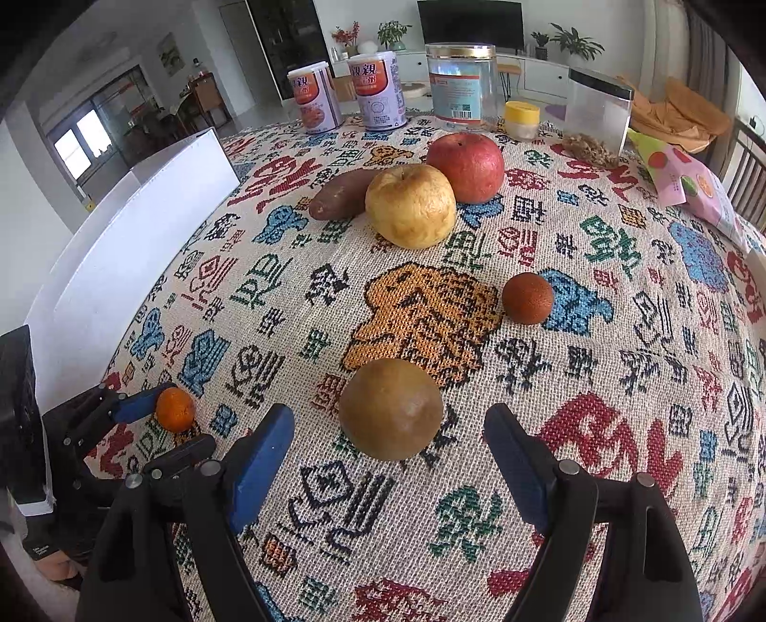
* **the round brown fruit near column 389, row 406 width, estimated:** 4.4 centimetres.
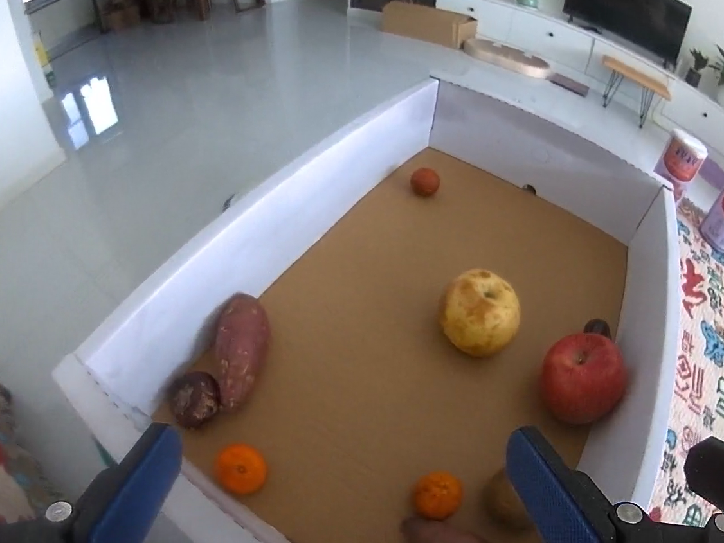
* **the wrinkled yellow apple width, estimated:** 6.0 centimetres.
